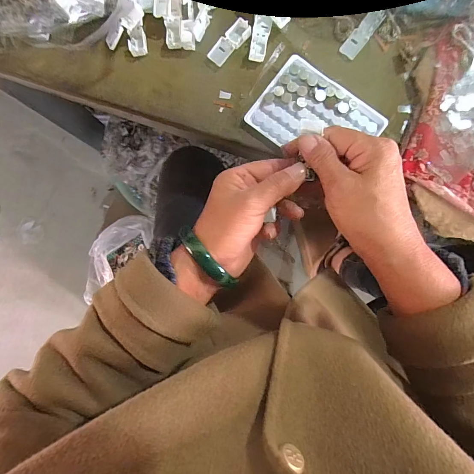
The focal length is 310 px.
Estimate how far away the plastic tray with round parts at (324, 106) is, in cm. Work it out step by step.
Endpoints: (282, 66), (380, 135)
Real size ~ 13.1 cm
Apparent size = sqrt((380 - 282)**2 + (135 - 66)**2) = 120 px
Distance = focal length * real size / apparent size = 310 * 13.1 / 120 = 33.8 cm
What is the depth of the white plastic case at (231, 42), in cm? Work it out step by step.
Endpoints: (248, 21), (210, 61)
Real size ~ 6.1 cm
Apparent size = sqrt((248 - 210)**2 + (61 - 21)**2) = 55 px
Distance = focal length * real size / apparent size = 310 * 6.1 / 55 = 34.4 cm
